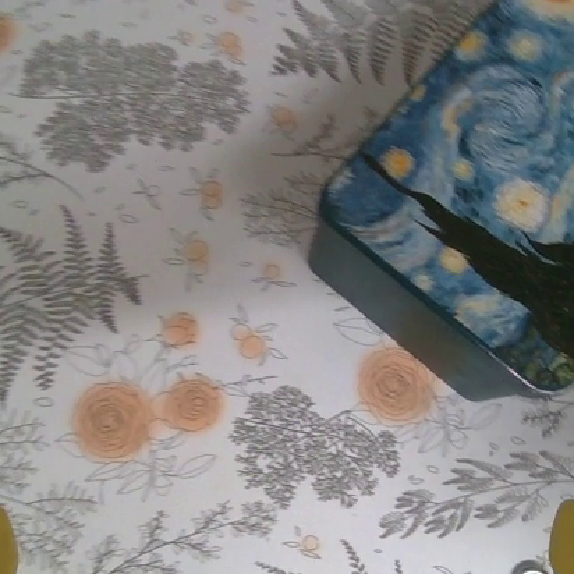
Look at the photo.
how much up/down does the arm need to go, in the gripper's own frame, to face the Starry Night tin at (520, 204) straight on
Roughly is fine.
up: 21 mm

